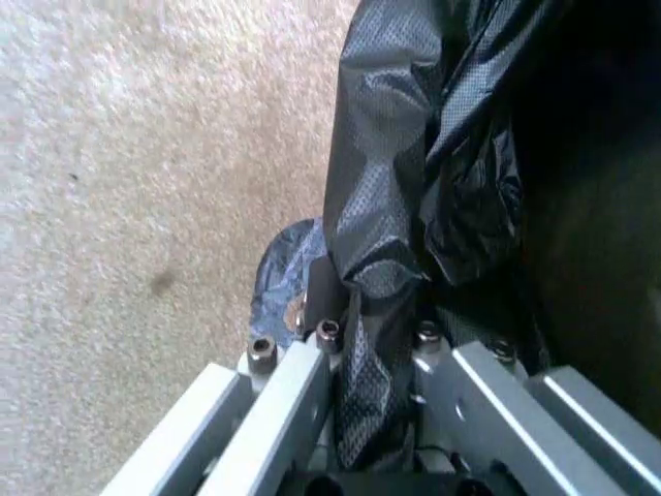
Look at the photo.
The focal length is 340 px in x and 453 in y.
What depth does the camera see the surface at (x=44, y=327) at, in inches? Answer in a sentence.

The surface at (x=44, y=327) has a depth from the camera of 9.5 in.

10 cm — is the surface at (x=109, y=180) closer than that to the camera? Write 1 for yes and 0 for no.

0

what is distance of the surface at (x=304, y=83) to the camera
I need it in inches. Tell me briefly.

The surface at (x=304, y=83) is at a depth of 14.8 in.

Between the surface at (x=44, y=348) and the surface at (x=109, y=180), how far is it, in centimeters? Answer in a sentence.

The real-world distance between the surface at (x=109, y=180) and the surface at (x=44, y=348) is approximately 10.5 cm.

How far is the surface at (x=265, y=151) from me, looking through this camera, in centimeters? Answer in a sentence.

The distance between the lens and the surface at (x=265, y=151) is 33.8 cm.

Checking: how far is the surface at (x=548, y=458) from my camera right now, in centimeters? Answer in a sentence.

The surface at (x=548, y=458) has a depth from the camera of 5.9 cm.

